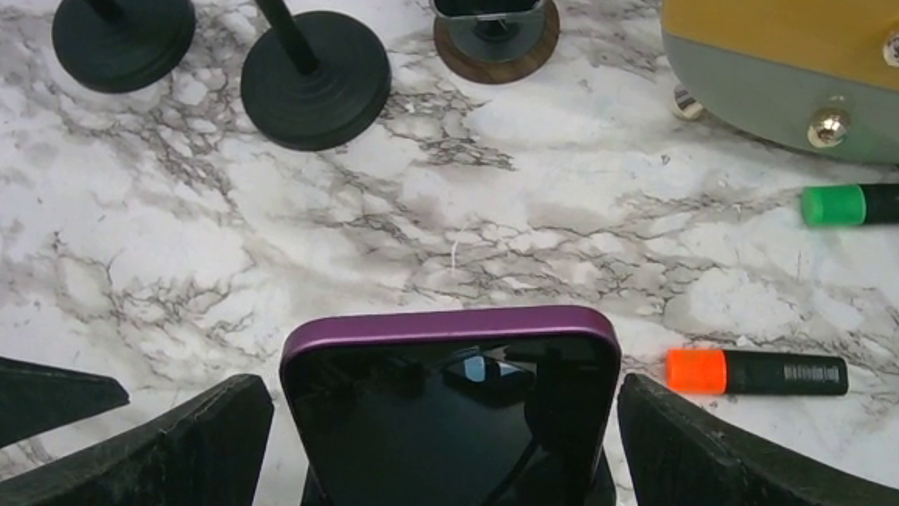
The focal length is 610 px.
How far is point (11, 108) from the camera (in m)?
0.479
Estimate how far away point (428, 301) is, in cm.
40.9
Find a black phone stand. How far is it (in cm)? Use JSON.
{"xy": [125, 22], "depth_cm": 47.0}
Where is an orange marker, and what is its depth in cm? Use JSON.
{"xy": [696, 369], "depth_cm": 36.6}
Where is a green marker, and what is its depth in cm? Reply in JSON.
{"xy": [843, 204], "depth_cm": 38.2}
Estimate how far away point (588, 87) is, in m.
0.438
